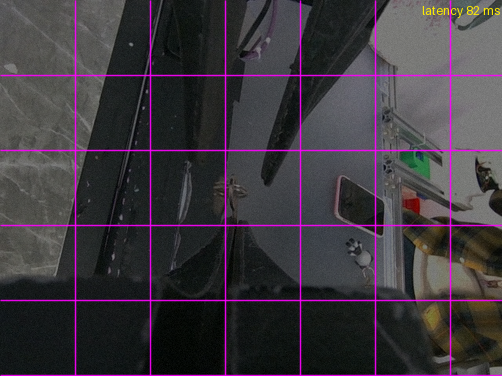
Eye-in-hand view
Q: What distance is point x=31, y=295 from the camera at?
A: 3.3 centimeters.
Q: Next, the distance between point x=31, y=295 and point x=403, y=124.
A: 77.3 centimeters.
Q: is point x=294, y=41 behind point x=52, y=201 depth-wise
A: Yes.
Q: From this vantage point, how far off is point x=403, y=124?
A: 69.1 centimeters.
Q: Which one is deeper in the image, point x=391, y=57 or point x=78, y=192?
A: Point x=391, y=57.
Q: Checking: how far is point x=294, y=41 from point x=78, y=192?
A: 41.8 centimeters.
